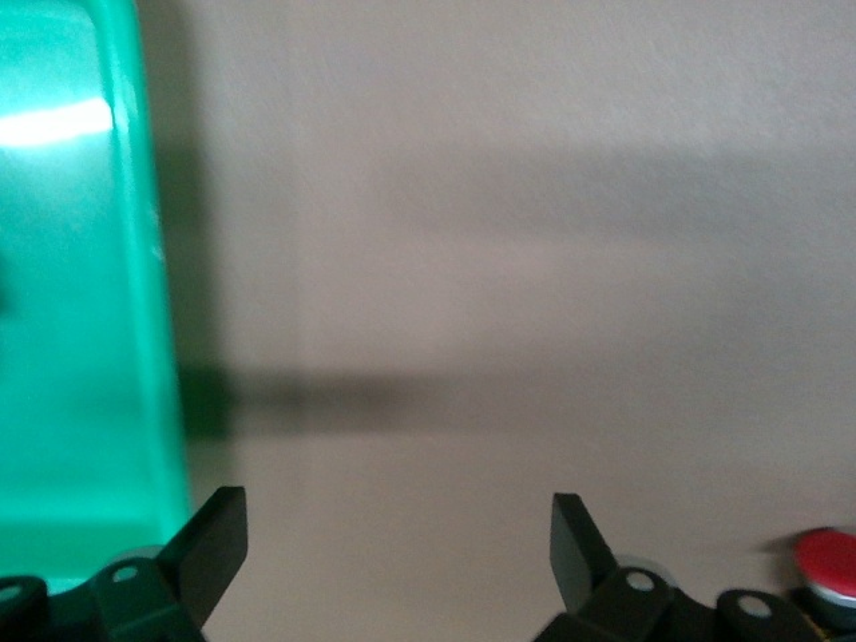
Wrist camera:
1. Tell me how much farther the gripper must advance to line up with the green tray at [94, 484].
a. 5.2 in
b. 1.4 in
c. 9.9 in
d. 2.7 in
d.
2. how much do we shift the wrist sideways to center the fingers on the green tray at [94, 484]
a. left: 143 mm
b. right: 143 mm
a.
